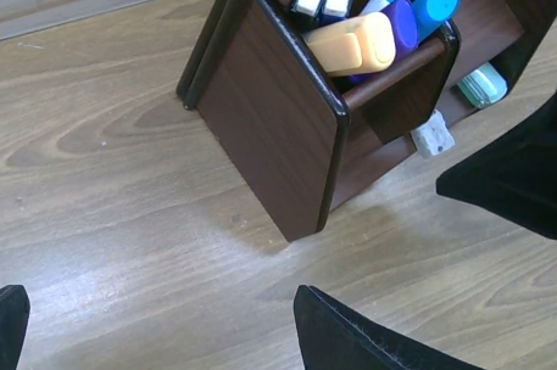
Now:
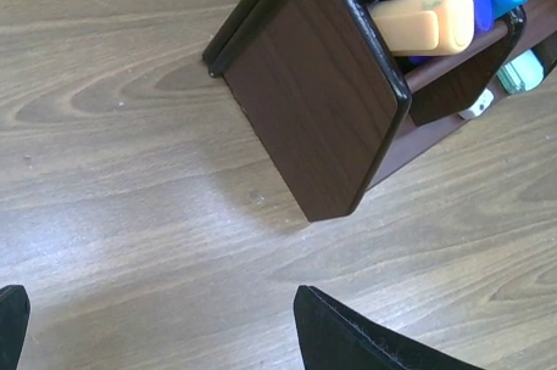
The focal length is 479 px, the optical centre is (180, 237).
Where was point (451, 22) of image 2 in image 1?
[371, 42]
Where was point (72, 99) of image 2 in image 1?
[58, 142]
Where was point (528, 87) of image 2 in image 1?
[493, 99]
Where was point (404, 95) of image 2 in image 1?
[342, 112]
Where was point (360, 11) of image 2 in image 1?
[293, 38]
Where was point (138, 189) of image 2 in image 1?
[124, 221]
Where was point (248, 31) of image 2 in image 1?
[210, 66]
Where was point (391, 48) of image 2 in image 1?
[326, 69]
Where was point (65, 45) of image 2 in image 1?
[49, 94]
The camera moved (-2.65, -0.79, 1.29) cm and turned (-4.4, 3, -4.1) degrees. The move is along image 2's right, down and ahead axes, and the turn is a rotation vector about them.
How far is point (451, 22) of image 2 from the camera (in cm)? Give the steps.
In image 1: (371, 42)
Lens distortion: small
Without the rotation = (371, 42) rotated by (4.4, -3, 4.1) degrees = (363, 16)
Shift in x = 363 − 451 = -88 px
Pixels from centre = 363 − 180 = 183 px
Depth = (focal length × move right − pixels from centre × move ahead) ÷ shift = (479 × (-2.65) − 183 × 1.29) ÷ (-88) = (-1269.35 − 236.07) ÷ (-88) = -1505.42 ÷ (-88) = 17.1 cm
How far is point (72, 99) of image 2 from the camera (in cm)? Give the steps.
In image 1: (58, 142)
Lens distortion: small
Without the rotation = (58, 142) rotated by (4.4, -3, 4.1) degrees = (37, 92)
Shift in x = 37 − 72 = -35 px
Pixels from centre = 37 − 180 = -143 px
Depth = (focal length × move right − pixels from centre × move ahead) ÷ shift = (479 × (-2.65) − (-143) × 1.29) ÷ (-35) = (-1269.35 − (-184.47)) ÷ (-35) = -1084.88 ÷ (-35) = 31.0 cm
